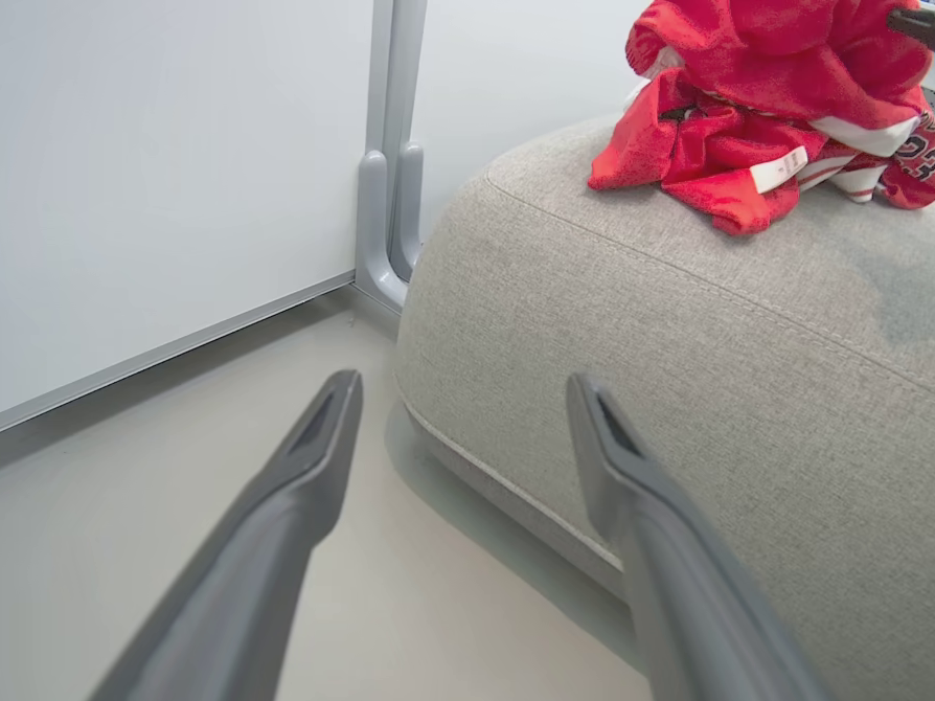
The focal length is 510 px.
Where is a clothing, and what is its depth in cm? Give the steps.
Location: (780, 106)
Edges: (622, 117), (934, 117)
Size in the image = 934 - 622 = 312 px
Real size ~ 19.3 cm
Depth = focal length * real size / size in the image = 510 * 19.3 / 312 = 31.5 cm
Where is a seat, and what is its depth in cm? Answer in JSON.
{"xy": [854, 362], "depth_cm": 26.5}
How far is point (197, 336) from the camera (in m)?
0.56
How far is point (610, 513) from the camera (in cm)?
8.4
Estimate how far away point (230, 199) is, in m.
0.51
